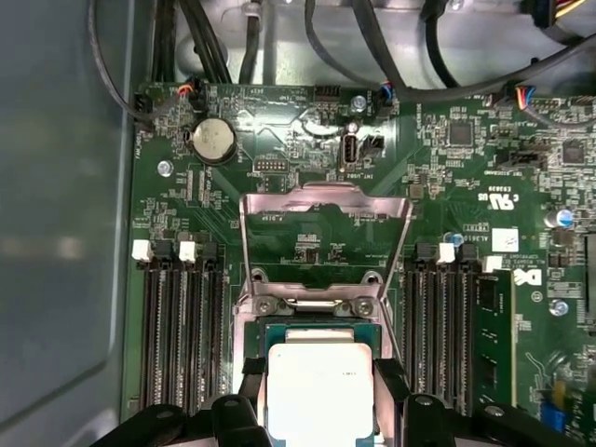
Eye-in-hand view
Distance (the spot at (575, 99), the cpu cover at (326, 193)):
15.7 cm.
the spot at (472, 89) vs the cpu cover at (326, 193) closest:
The cpu cover at (326, 193).
measured depth of the spot at (434, 249):
16.8 cm.
